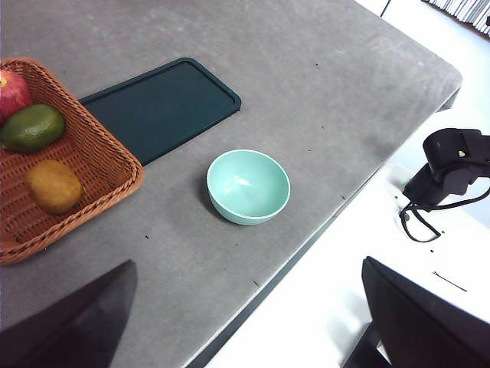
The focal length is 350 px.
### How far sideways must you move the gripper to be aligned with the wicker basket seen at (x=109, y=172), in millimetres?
Left 195 mm

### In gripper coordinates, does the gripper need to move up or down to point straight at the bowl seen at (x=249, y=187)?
Down

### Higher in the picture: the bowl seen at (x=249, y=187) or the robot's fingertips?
The bowl seen at (x=249, y=187)

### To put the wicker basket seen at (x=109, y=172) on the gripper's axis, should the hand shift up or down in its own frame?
Down

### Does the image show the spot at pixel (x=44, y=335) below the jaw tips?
Yes

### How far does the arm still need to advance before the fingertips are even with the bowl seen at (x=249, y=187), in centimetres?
40.6 cm

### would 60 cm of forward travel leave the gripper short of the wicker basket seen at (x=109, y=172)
No

